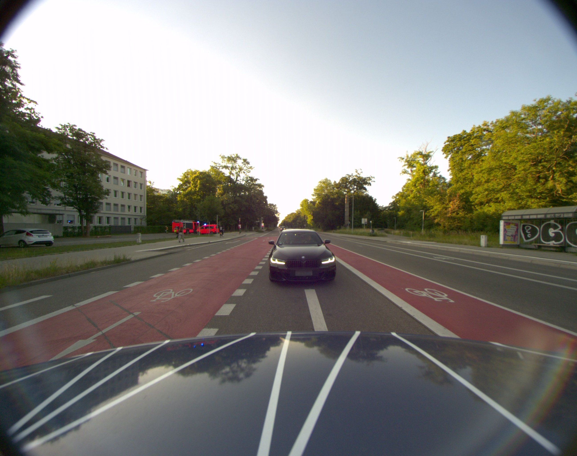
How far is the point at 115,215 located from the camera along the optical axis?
158 feet

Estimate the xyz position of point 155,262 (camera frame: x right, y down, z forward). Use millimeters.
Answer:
(-6919, 1660, 10458)

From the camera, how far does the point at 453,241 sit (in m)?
20.3

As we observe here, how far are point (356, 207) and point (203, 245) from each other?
53140mm

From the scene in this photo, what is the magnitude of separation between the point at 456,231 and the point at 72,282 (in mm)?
37986

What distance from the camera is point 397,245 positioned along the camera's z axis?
19.2m

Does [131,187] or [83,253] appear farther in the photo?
[131,187]

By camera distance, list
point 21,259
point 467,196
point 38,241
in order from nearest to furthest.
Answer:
point 21,259
point 38,241
point 467,196

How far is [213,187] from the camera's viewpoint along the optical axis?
195ft

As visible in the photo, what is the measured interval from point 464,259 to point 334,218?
174 feet

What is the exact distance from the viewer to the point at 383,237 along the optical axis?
3366cm

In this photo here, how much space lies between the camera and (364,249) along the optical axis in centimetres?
1535

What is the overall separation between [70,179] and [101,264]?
33.0 m

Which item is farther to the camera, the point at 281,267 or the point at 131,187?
the point at 131,187

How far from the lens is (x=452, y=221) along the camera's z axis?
29581mm

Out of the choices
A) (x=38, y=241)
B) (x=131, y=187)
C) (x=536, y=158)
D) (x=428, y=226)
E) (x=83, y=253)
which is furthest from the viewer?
(x=131, y=187)

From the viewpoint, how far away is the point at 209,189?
6170cm

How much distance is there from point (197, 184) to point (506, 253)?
6346 centimetres

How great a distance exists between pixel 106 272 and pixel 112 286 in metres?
3.02

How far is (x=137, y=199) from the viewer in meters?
54.4

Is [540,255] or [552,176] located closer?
[540,255]

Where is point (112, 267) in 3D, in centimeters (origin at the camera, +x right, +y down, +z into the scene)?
(-760, 159, 870)

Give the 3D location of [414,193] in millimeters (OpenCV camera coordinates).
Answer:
(28546, -8379, 46452)
